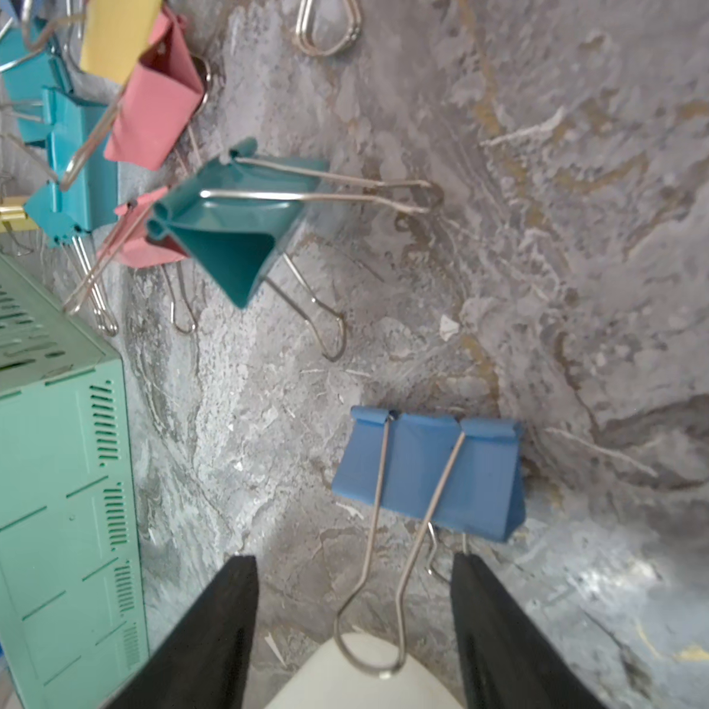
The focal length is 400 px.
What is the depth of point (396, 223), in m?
0.110
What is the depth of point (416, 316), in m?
0.113
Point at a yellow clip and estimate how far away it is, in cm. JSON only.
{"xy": [106, 23], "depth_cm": 14.2}
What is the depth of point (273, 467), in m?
0.174
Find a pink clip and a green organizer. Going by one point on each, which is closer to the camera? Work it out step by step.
Pink clip: pixel (165, 90), depth ≈ 13.0 cm
Green organizer: pixel (7, 377), depth ≈ 21.1 cm
Depths: 13.0 < 21.1
Closer: pink clip
